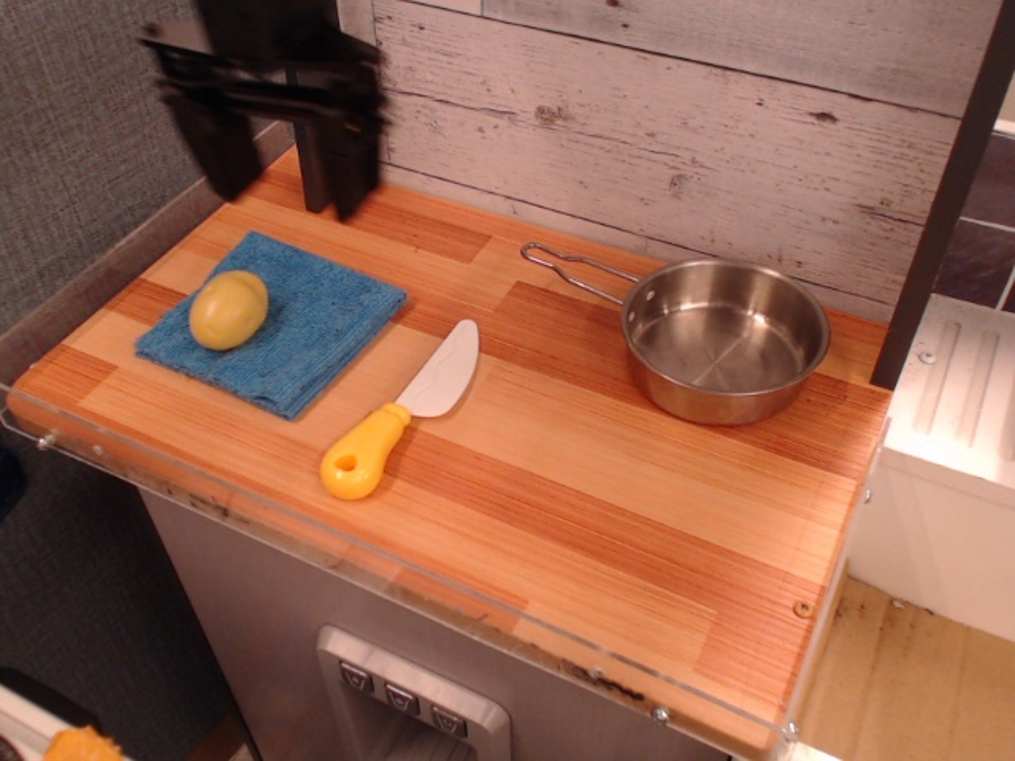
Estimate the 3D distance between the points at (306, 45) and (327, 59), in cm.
1.6
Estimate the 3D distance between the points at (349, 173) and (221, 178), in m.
0.065
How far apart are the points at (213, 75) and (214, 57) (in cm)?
2.9
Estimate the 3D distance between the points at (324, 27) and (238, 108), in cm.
4.6
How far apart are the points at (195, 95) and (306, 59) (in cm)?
5.5
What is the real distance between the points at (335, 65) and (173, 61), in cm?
8.1
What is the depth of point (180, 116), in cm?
37.4
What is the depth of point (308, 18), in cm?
35.6
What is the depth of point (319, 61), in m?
0.340
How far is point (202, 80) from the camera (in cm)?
37.5
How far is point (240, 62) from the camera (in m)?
0.344
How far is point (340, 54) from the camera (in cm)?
34.2
